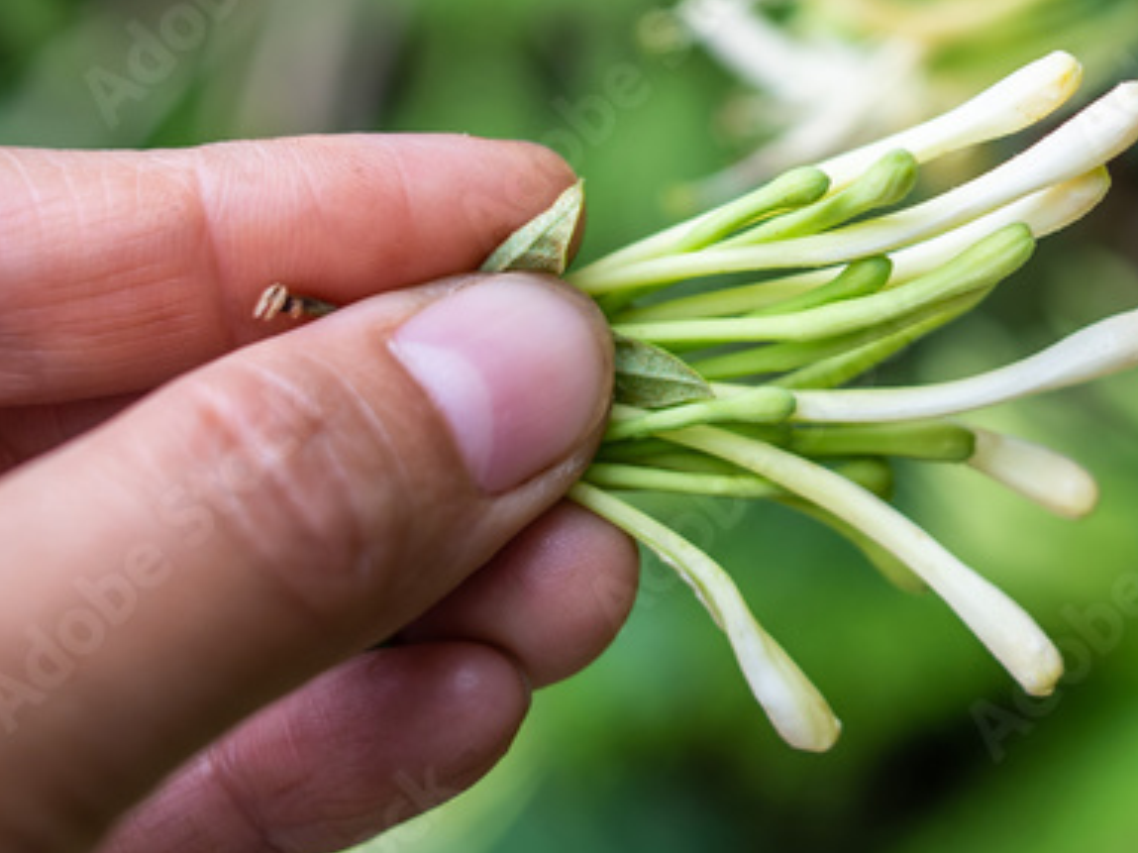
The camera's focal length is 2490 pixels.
The green flower stem at <907, 548> — real length? 0.030 meters
What's the as-the-crow-flies distance from the green flower stem at <907, 548> to the picked flower bunch at <815, 331>? 0.016 meters
